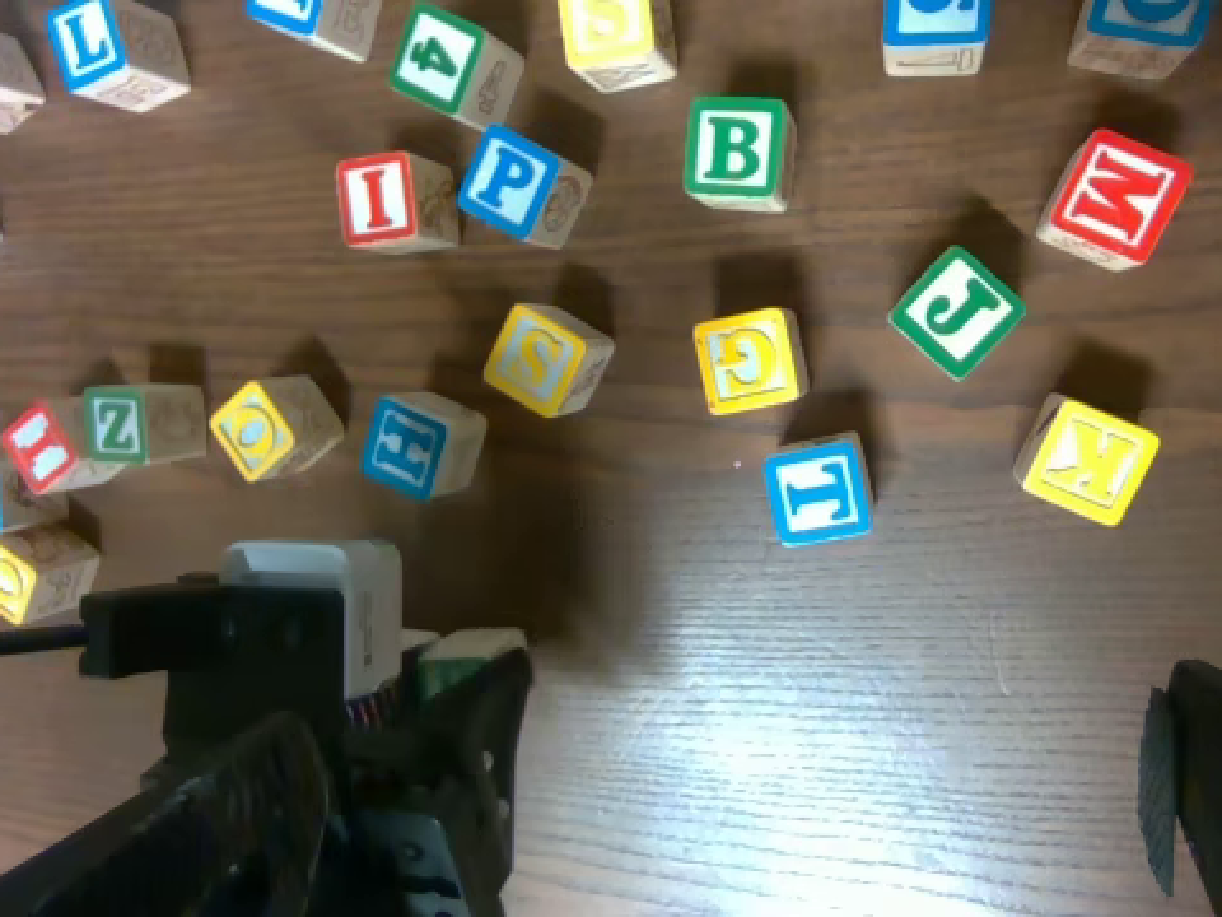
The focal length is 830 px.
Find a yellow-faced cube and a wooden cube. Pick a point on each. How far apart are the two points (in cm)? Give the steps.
Yellow-faced cube: at (752, 355), depth ≈ 26.5 cm
Wooden cube: at (553, 352), depth ≈ 28.1 cm
Gap in the image plane ≈ 6.7 cm
Depth gap = 28.1 − 26.5 = 1.6 cm
Distance = √(gap in the image plane² + depth gap²) = √(6.7² + 1.6²) = 6.9 cm
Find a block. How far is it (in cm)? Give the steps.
Position in the image: (1108, 215)
Edges: (1062, 176), (1164, 227)
Span in pixels = √((1164 − 1062)² + (227 − 176)²) = 114 px
Physical span ≈ 3.2 cm
Distance = focal length × physical span / span in pixels = 830 × 3.2 / 114 = 23.3 cm
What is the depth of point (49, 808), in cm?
40.9
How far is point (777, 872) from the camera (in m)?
0.320
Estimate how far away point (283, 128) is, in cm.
32.7
